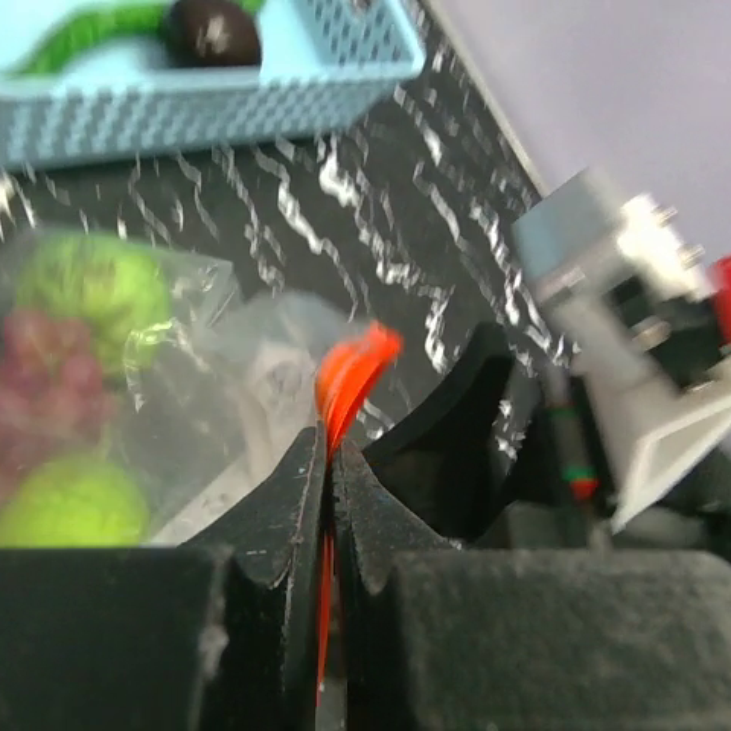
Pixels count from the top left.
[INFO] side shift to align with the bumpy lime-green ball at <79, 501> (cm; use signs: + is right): -10.9
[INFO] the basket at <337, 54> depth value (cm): 45.5
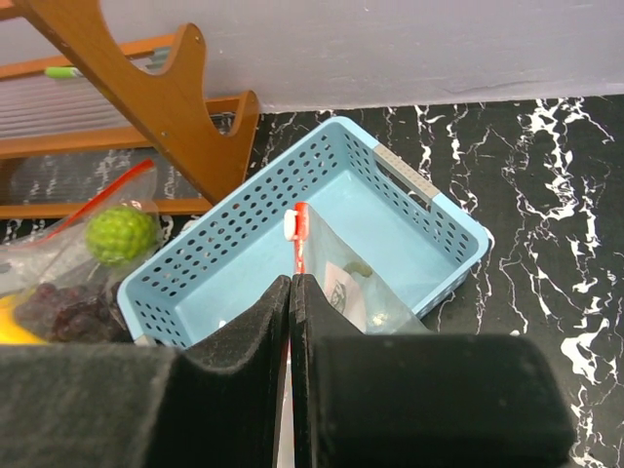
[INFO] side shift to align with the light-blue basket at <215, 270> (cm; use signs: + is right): -10.3
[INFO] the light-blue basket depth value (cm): 45.1
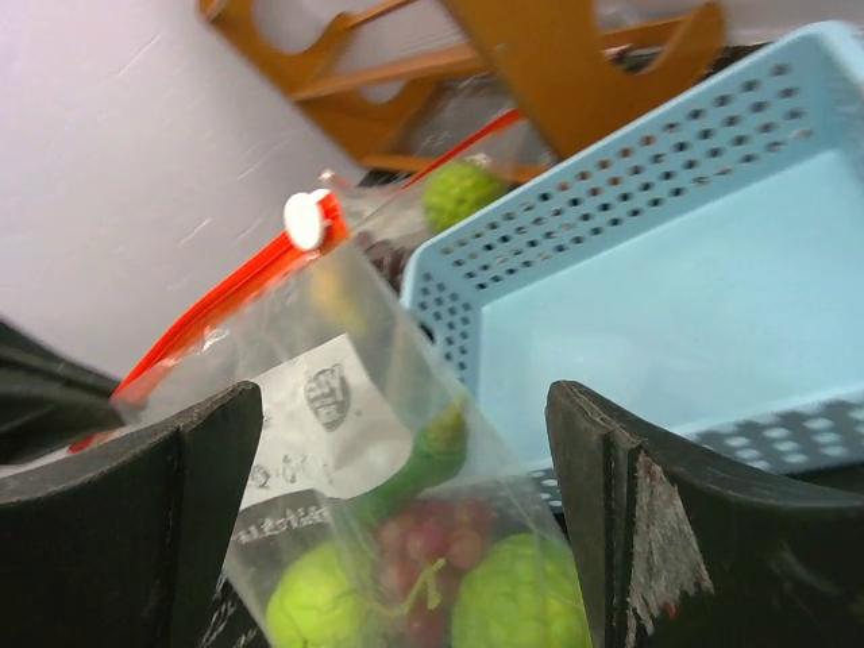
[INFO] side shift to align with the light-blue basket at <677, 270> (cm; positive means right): +17.3
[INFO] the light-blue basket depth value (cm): 35.2
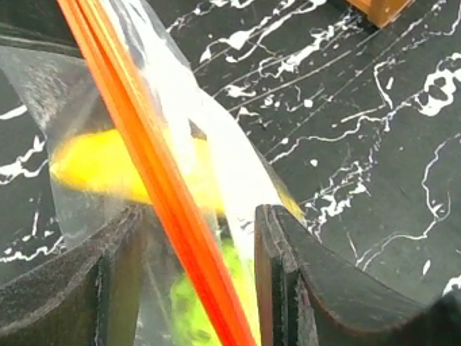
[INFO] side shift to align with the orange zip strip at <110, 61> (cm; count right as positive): -2.5
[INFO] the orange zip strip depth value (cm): 14.9
